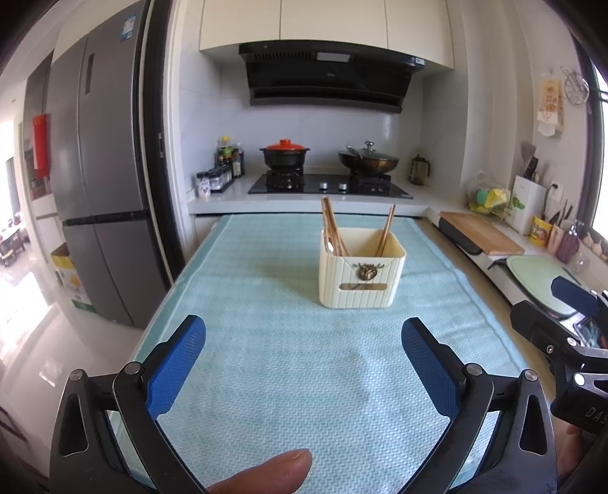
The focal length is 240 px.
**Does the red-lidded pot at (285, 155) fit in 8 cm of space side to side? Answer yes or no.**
No.

